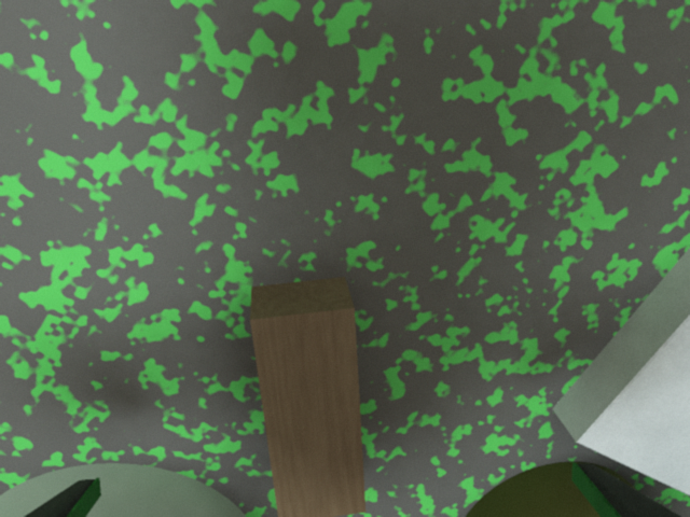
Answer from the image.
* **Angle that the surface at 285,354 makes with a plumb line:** 90°
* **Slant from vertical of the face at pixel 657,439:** 90°
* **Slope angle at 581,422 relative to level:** 90°
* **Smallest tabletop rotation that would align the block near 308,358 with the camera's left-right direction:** 87°
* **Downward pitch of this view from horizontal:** 65°
